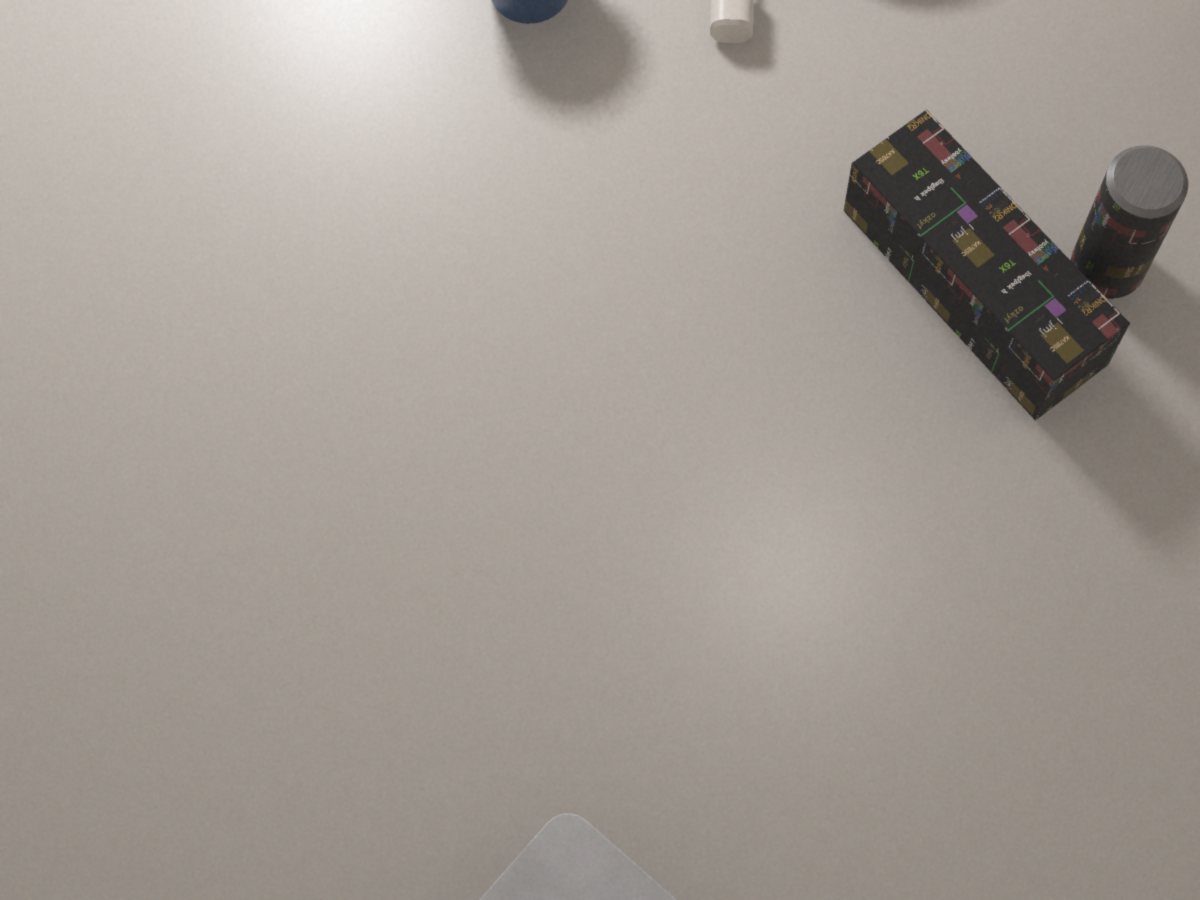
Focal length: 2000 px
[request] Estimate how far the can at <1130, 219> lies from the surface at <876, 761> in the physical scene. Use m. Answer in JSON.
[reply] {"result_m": 0.39}
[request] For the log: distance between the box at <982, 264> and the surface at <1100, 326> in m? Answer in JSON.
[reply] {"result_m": 0.09}
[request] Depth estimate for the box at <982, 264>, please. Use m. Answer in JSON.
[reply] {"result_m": 1.35}
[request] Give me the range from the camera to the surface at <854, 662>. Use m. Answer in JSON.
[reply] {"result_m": 1.33}
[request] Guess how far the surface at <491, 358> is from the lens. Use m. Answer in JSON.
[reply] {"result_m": 1.42}
